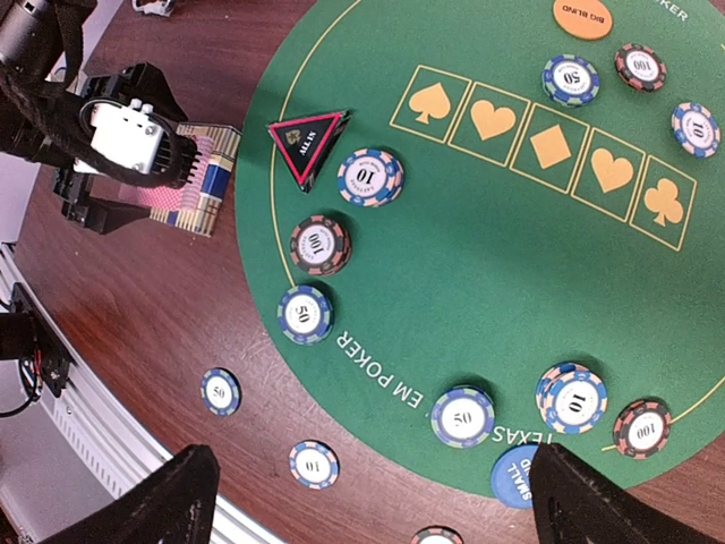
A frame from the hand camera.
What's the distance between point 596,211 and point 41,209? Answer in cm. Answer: It comes to 64.4 cm.
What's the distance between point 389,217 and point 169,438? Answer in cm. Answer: It comes to 28.3 cm.
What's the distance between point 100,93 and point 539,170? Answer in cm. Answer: It comes to 33.1 cm.
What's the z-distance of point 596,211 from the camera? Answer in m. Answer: It's roughly 0.220 m from the lens.
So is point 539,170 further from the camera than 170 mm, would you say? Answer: yes
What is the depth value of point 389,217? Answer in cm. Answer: 25.9 cm.
